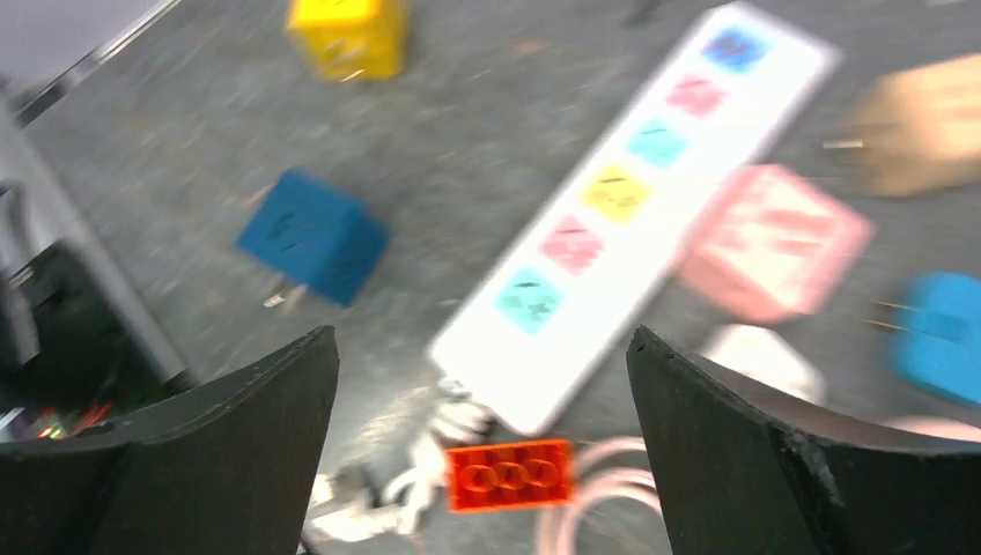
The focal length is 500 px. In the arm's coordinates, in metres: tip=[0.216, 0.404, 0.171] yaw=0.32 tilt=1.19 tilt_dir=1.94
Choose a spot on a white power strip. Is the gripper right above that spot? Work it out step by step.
White power strip: at (522, 343)
Going straight down, the gripper lands at: (515, 379)
Error right in the picture ~ 0.004 m
Error up in the picture ~ 0.020 m
Picture right, in the arm's axes = (cos(yaw), sin(yaw)) = (cos(0.32), sin(0.32)) = (0.949, 0.315)
Picture up, in the arm's axes = (-sin(yaw), cos(yaw)) = (-0.315, 0.949)
Move = error right * picture right + error up * picture up = 0.004 * (0.949, 0.315) + 0.020 * (-0.315, 0.949) = (-0.003, 0.020) m
New position = tip + move = (0.216, 0.404) + (-0.003, 0.020) = (0.213, 0.424) m
Distance to move = sqrt((-0.003)**2 + 0.020**2) = 0.02022 m
Lined up (within 0.02 m)? 0.02022 >= 0.02, so no
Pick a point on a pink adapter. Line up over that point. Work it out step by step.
Pink adapter: at (777, 239)
Going straight down, the gripper lands at: (515, 379)
Error right in the picture ~ 0.135 m
Error up in the picture ~ 0.063 m
Picture right, in the arm's axes = (cos(yaw), sin(yaw)) = (cos(0.32), sin(0.32)) = (0.949, 0.315)
Picture up, in the arm's axes = (-sin(yaw), cos(yaw)) = (-0.315, 0.949)
Move = error right * picture right + error up * picture up = 0.135 * (0.949, 0.315) + 0.063 * (-0.315, 0.949) = (0.108, 0.102) m
New position = tip + move = (0.216, 0.404) + (0.108, 0.102) = (0.324, 0.506) m
Distance to move = sqrt(0.108**2 + 0.102**2) = 0.149 m
Already lined up (within 0.02 m)? 0.149 >= 0.02, so no
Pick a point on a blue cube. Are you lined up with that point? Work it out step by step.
Blue cube: at (311, 234)
Going straight down, the gripper lands at: (515, 379)
Error right in the picture ~ -0.111 m
Error up in the picture ~ 0.080 m
Picture right, in the arm's axes = (cos(yaw), sin(yaw)) = (cos(0.32), sin(0.32)) = (0.949, 0.315)
Picture up, in the arm's axes = (-sin(yaw), cos(yaw)) = (-0.315, 0.949)
Move = error right * picture right + error up * picture up = -0.111 * (0.949, 0.315) + 0.080 * (-0.315, 0.949) = (-0.131, 0.041) m
New position = tip + move = (0.216, 0.404) + (-0.131, 0.041) = (0.085, 0.445) m
Distance to move = sqrt((-0.131)**2 + 0.041**2) = 0.137 m
Lined up (within 0.02 m)? 0.137 >= 0.02, so no
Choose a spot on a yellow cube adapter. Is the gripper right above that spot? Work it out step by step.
Yellow cube adapter: at (345, 31)
Going straight down, the gripper lands at: (515, 379)
Error right in the picture ~ -0.108 m
Error up in the picture ~ 0.228 m
Picture right, in the arm's axes = (cos(yaw), sin(yaw)) = (cos(0.32), sin(0.32)) = (0.949, 0.315)
Picture up, in the arm's axes = (-sin(yaw), cos(yaw)) = (-0.315, 0.949)
Move = error right * picture right + error up * picture up = -0.108 * (0.949, 0.315) + 0.228 * (-0.315, 0.949) = (-0.174, 0.182) m
New position = tip + move = (0.216, 0.404) + (-0.174, 0.182) = (0.042, 0.586) m
Distance to move = sqrt((-0.174)**2 + 0.182**2) = 0.252 m
Lined up (within 0.02 m)? 0.252 >= 0.02, so no
